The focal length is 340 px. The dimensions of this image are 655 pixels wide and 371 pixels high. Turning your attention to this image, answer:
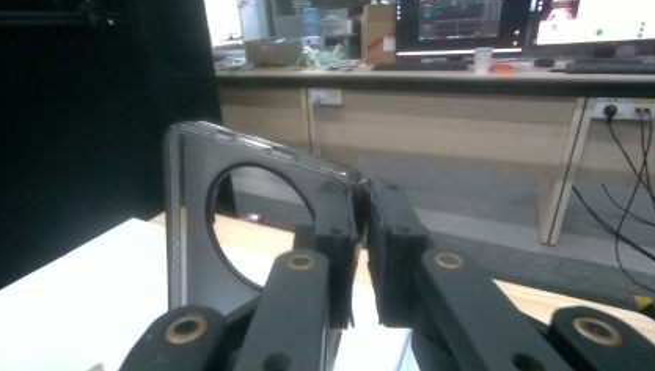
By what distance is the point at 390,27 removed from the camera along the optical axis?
177.8cm

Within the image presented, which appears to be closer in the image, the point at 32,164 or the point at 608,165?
the point at 32,164

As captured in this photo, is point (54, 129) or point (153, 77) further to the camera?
point (153, 77)

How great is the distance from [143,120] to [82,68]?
1.046 ft

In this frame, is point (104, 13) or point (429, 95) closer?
point (104, 13)

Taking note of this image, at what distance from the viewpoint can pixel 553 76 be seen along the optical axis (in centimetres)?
126.2

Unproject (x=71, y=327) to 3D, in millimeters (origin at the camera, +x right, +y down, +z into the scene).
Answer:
(-308, 171, 408)

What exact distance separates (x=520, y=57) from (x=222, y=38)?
2.455 metres

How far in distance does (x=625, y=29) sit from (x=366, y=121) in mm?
1113

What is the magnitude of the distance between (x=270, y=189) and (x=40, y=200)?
53.68 inches

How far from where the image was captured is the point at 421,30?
172.5cm

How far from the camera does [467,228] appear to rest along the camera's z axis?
5.709ft

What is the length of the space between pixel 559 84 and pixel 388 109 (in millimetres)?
687

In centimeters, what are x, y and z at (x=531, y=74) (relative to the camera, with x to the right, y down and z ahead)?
(78.1, -42.3, 129.8)

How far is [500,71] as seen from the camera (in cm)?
139.3

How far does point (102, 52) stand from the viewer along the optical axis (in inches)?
50.27

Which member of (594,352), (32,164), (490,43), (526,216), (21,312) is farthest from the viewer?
(526,216)

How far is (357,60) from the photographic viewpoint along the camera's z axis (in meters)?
2.000

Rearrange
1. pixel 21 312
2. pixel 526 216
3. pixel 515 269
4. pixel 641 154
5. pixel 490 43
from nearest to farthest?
1. pixel 21 312
2. pixel 641 154
3. pixel 515 269
4. pixel 490 43
5. pixel 526 216

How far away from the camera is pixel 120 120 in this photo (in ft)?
4.453

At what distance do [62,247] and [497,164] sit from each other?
5.631 ft

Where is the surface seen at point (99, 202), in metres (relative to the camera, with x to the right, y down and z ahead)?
(-0.848, 0.062, 1.264)

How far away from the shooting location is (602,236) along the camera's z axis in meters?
1.598
